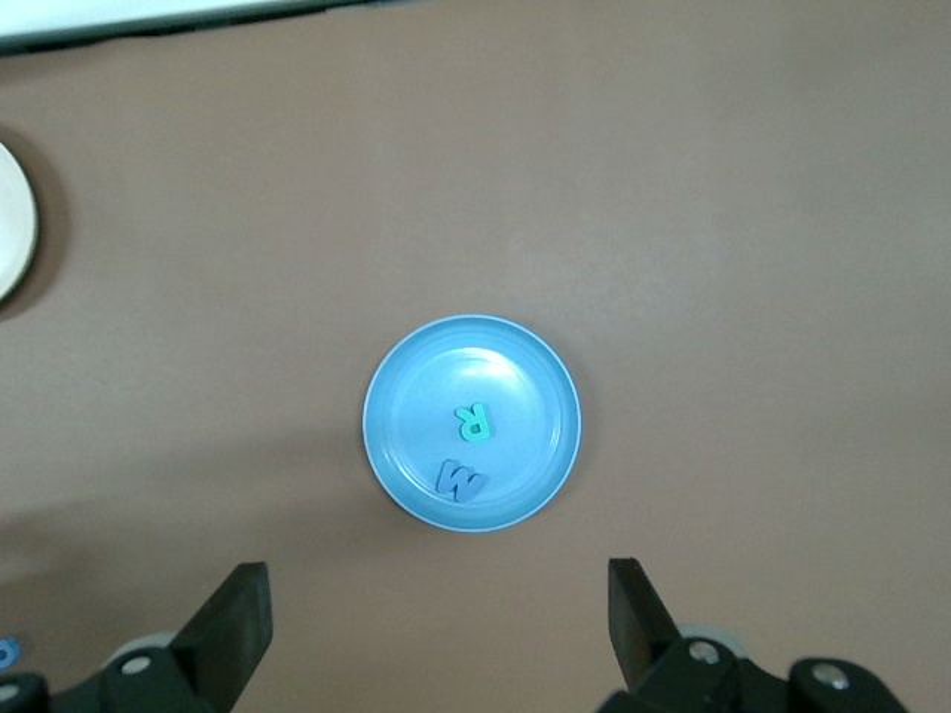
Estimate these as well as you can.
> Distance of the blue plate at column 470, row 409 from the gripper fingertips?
I'd put it at 376 mm.
